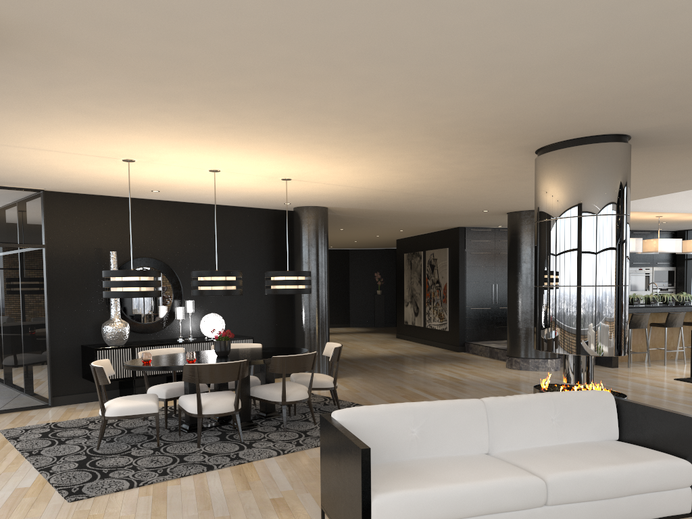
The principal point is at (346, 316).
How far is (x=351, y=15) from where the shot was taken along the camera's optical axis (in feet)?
8.85

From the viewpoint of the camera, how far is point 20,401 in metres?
7.38

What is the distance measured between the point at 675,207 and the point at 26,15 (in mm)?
10879

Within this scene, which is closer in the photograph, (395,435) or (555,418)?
(395,435)

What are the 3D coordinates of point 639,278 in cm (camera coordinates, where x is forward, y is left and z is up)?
(1430, -704, 93)

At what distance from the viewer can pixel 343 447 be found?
3.10m

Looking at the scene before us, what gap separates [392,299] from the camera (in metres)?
20.9

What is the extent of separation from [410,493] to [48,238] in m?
6.42

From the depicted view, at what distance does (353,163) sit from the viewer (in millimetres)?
5992

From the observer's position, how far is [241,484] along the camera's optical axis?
180 inches

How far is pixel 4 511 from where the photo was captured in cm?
407

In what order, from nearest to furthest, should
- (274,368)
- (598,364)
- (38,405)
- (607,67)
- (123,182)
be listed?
(607,67), (274,368), (123,182), (38,405), (598,364)

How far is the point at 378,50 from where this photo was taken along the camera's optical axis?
3097mm

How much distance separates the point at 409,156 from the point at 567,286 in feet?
6.22

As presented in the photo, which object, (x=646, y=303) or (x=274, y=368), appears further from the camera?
(x=646, y=303)

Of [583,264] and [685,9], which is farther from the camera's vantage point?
[583,264]

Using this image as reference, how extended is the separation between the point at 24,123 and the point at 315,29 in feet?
8.95

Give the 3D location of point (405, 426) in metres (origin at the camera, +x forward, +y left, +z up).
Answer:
(3.52, -0.35, -0.65)

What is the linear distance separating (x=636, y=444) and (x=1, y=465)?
5024 mm

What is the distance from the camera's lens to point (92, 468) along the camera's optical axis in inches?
195

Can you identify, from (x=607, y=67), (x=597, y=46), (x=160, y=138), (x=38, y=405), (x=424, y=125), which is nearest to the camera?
(x=597, y=46)

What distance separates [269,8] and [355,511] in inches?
93.0

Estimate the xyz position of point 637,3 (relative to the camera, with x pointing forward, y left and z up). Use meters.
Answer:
(2.60, -1.27, 1.37)
